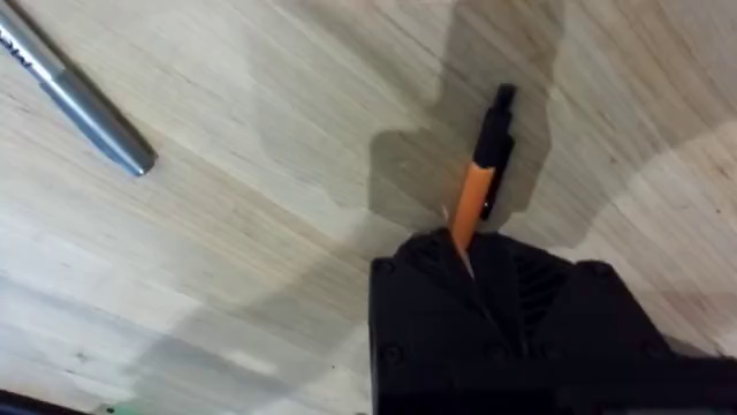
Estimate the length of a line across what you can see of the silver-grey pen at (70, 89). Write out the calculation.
Physical span ~ 1.5 cm
Edge pixels: (55, 104), (85, 75)
Span in pixels = sqrt((85 - 55)**2 + (104 - 75)**2) = 42 px
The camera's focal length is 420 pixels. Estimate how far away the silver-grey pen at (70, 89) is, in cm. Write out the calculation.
Depth = focal length * physical span / span in pixels = 420 * 1.5 / 42 = 15.0 cm
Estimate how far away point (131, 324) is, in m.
0.26
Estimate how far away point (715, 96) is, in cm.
15.9
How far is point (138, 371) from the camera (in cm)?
29.3
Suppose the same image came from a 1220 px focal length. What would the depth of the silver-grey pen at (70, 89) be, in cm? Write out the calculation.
Depth = focal length * physical span / span in pixels = 1220 * 1.5 / 42 = 43.6 cm
